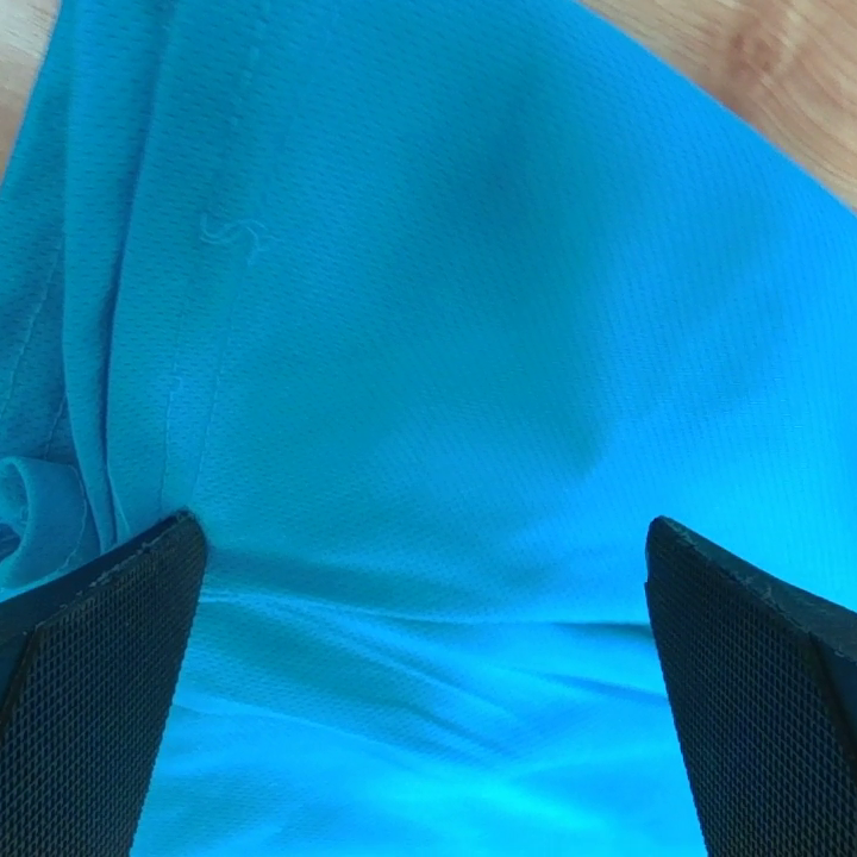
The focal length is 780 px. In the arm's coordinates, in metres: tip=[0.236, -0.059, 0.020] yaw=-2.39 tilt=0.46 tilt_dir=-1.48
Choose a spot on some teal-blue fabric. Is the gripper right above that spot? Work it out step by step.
Teal-blue fabric: at (427, 307)
Going straight down, the gripper lands at: (405, 502)
Offset right in the image: about 0.004 m
Offset up in the image: about 0.041 m
Image right, in the arm's axes = (cos(yaw), sin(yaw)) = (cos(-2.39), sin(-2.39)) = (-0.731, -0.683)
Image up, in the arm's axes = (-sin(yaw), cos(yaw)) = (0.683, -0.731)
Move = offset right * image right + offset up * image up = 0.004 * (-0.731, -0.683) + 0.041 * (0.683, -0.731) = (0.025, -0.033) m
Goal = tip + move = (0.236, -0.059) + (0.025, -0.033) = (0.261, -0.092) m
Length of the move = sqrt(0.025^2 + (-0.033)^2) = 0.041 m
Lined up (within 0.02 m)? 0.041 >= 0.02, so no
